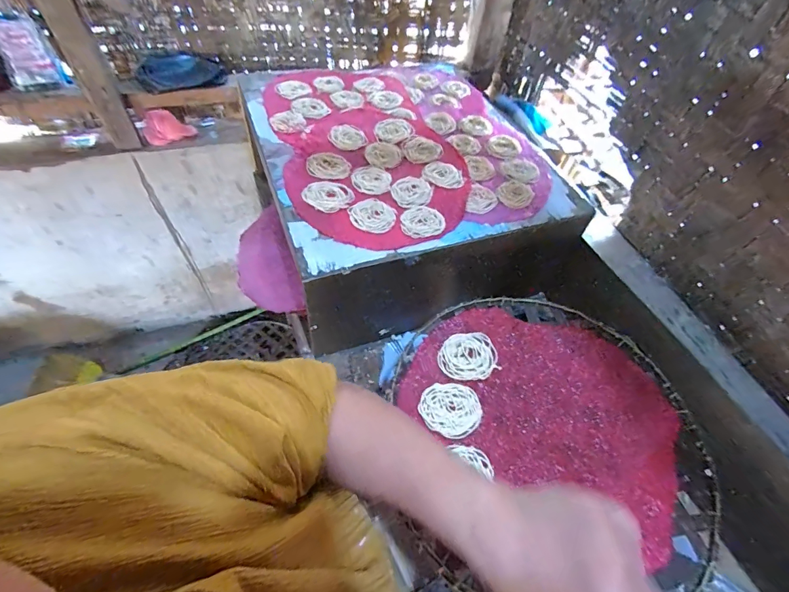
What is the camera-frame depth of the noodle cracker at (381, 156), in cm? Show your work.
Edge pixels: (363, 155), (402, 155)
Real size across the view: about 7.2 cm
Apparent size = 402 - 363 = 39 px
Focal length: about 380 px
Depth = focal length * real size / apparent size = 380 * 7.2 / 39 = 70.2 cm
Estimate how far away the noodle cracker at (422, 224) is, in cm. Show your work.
Edge pixels: (400, 222), (445, 222)
Real size across the view: about 7.3 cm
Apparent size = 445 - 400 = 45 px
Depth = focal length * real size / apparent size = 380 * 7.3 / 45 = 61.6 cm
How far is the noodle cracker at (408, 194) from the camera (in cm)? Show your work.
Edge pixels: (390, 191), (432, 191)
Real size across the view: about 7.2 cm
Apparent size = 432 - 390 = 42 px
Depth = focal length * real size / apparent size = 380 * 7.2 / 42 = 65.1 cm
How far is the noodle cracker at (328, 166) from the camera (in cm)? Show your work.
Edge pixels: (305, 166), (351, 166)
Real size across the view: about 8.1 cm
Apparent size = 351 - 305 = 46 px
Depth = focal length * real size / apparent size = 380 * 8.1 / 46 = 66.9 cm
